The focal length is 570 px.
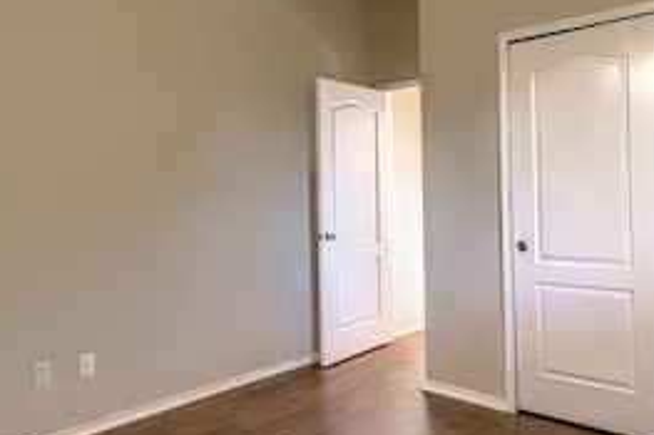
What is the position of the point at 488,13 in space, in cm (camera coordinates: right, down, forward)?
(96, -119, 316)

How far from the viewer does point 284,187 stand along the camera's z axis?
4142 millimetres

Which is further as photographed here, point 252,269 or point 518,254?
point 252,269

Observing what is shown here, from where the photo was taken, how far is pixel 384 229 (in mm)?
4639

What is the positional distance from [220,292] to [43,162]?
1.31 m

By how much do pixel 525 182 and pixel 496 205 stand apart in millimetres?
216

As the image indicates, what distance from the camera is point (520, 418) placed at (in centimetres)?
315

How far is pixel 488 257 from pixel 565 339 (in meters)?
0.60

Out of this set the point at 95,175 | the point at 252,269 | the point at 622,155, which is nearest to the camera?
the point at 622,155

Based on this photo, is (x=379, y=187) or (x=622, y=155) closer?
(x=622, y=155)

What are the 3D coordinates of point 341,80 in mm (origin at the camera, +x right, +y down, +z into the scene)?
(160, -1111, 4500)

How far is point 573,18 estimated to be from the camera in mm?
2808

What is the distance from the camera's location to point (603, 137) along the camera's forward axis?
2.77 metres

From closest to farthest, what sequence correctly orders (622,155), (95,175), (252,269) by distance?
(622,155) < (95,175) < (252,269)

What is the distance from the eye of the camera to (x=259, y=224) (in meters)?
3.99

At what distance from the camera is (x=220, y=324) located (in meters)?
3.79

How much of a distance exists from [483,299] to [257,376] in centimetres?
164

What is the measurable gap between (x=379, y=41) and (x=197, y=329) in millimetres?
2697

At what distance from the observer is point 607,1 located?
2684mm

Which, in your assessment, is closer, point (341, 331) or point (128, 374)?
point (128, 374)

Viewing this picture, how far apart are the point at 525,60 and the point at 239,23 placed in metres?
1.90

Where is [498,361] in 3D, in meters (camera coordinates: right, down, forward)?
(1.02, 0.82, 3.27)

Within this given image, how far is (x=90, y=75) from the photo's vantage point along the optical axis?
3175 mm
